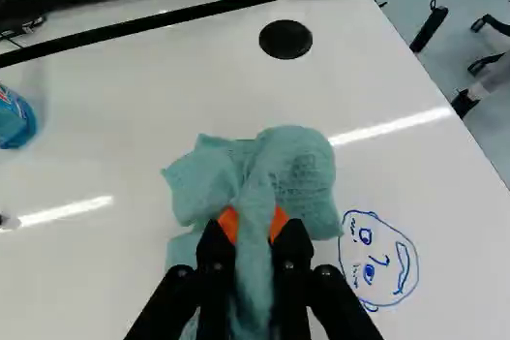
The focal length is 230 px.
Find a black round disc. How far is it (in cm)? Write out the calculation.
Location: (285, 39)
Opposite edges: (259, 40), (312, 40)
Span in the image = 312 - 259 = 53 px
Physical span ≈ 8.8 cm
Depth = focal length * physical span / span in the image = 230 * 8.8 / 53 = 38.2 cm
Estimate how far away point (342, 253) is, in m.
0.27
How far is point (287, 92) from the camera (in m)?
0.35
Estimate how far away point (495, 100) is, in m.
1.30
